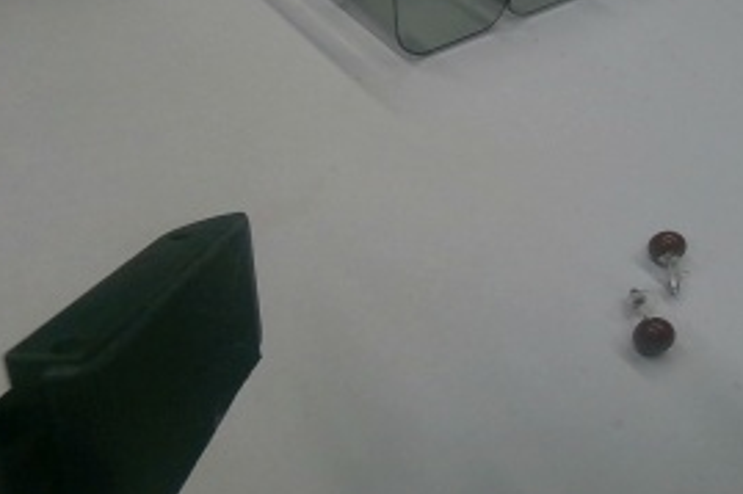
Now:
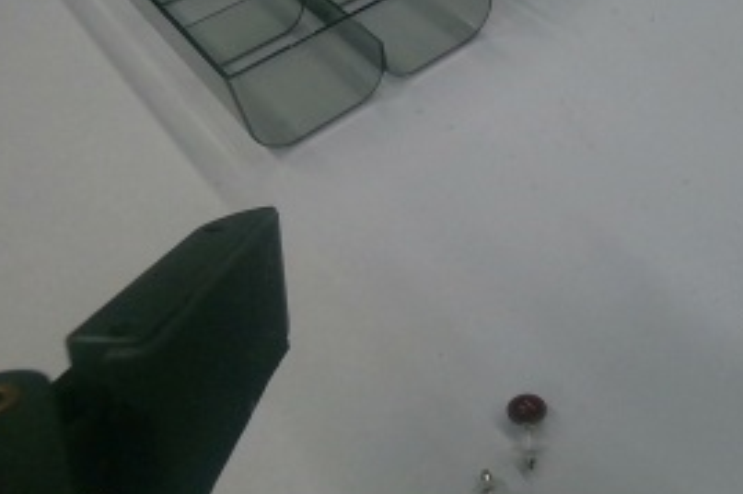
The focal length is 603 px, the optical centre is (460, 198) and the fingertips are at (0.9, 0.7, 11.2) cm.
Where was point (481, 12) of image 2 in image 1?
out of view
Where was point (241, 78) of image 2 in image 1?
out of view
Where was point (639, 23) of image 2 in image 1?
out of view
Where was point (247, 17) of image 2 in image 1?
out of view
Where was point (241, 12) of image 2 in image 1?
out of view
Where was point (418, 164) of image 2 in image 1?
[539, 77]
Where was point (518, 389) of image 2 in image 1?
[658, 229]
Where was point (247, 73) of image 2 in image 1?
out of view
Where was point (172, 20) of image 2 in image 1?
out of view
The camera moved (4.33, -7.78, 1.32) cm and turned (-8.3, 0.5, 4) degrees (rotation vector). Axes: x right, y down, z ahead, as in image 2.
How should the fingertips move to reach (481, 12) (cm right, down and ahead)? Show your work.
In image 1: out of view, so can't triangulate
Estimated depth ~ 26.9 cm
Right of the camera = (x - centre x) * depth / focal length = (481 - 460) * 26.9 / 603 = 0.9 cm
Down from the camera = (y - centre y) * depth / focal length = (12 - 198) * 26.9 / 603 = -8.3 cm
Offset = (right, down, depth) - fingertips = (0.9, -8.3, 26.9) - (0.9, 0.7, 11.2) = (0.0, -9.0, 15.7) cm
Would the fingertips close on that exact spot? no
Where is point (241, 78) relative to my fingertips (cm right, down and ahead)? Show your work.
In image 1: out of view, so can't triangulate
Estimated depth ~ 20.1 cm
Right of the camera = (x - centre x) * depth / focal length = (241 - 460) * 20.1 / 603 = -7.3 cm
Down from the camera = (y - centre y) * depth / focal length = (78 - 198) * 20.1 / 603 = -4.0 cm
Offset = (right, down, depth) - fingertips = (-7.3, -4.0, 20.1) - (0.9, 0.7, 11.2) = (-8.2, -4.7, 8.9) cm
Would the fingertips close on that exact spot? no
